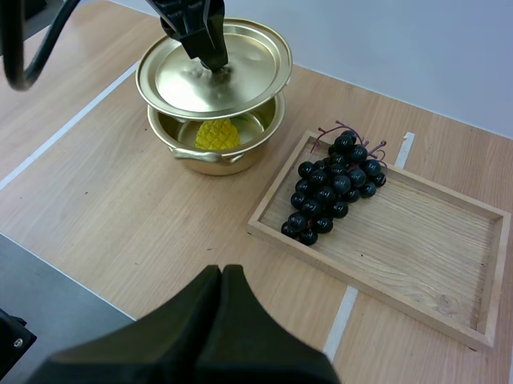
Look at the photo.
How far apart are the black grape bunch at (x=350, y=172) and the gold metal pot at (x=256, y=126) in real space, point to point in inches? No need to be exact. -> Roughly 6 inches.
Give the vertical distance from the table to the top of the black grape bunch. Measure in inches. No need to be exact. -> It reaches 2 inches.
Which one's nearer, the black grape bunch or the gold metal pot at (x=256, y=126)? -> Going with the black grape bunch.
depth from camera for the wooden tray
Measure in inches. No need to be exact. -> Roughly 14 inches from the viewpoint.
